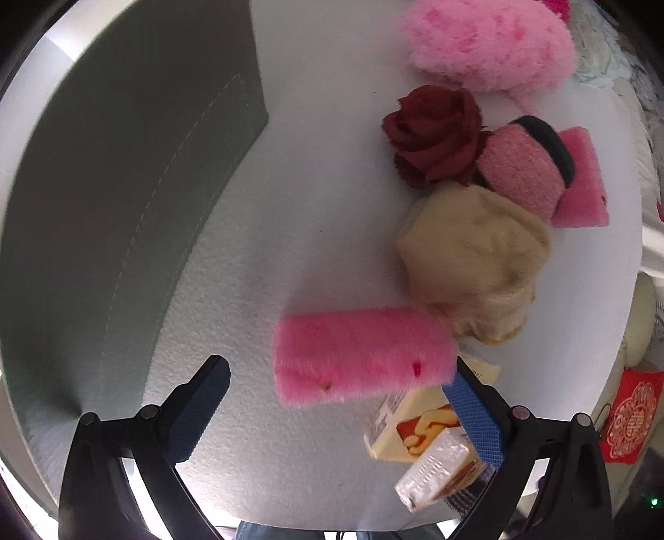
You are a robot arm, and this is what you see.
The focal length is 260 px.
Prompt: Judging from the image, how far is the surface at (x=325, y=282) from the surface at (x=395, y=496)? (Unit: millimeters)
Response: 177 mm

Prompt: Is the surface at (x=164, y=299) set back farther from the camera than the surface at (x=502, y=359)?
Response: no

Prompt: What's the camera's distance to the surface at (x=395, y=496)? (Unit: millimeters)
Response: 144 mm

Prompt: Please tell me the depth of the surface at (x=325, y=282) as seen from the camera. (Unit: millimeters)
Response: 108 mm

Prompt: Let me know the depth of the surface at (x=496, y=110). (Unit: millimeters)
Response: 104 mm

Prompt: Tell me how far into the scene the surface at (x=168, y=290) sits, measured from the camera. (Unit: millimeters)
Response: 98 mm

